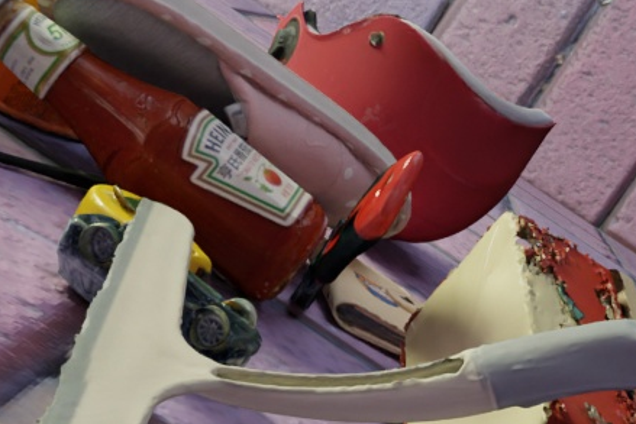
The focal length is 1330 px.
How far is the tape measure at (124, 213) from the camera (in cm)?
60.1
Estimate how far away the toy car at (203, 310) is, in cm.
52.4
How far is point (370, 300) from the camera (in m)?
0.771
